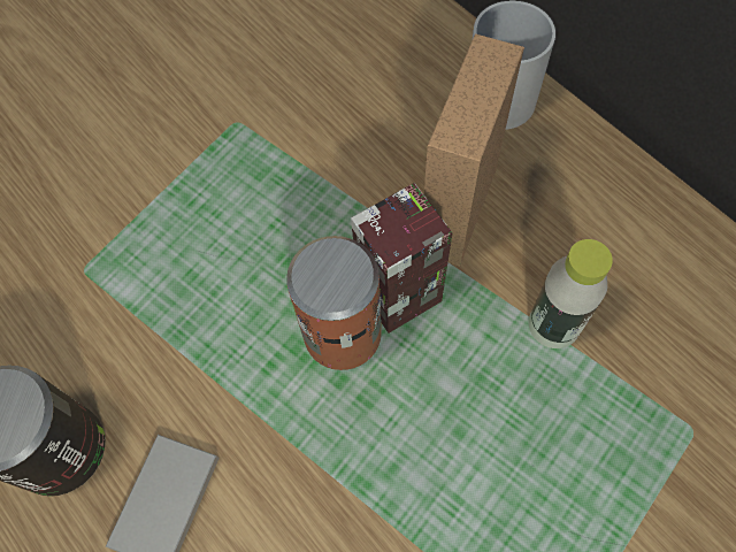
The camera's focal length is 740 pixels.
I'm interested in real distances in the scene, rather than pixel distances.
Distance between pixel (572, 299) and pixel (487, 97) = 15.8 cm
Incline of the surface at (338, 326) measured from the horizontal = 90 deg
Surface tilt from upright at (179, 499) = 90 deg
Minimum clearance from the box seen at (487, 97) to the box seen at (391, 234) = 1.0 cm
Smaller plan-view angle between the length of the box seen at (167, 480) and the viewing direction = 23 deg
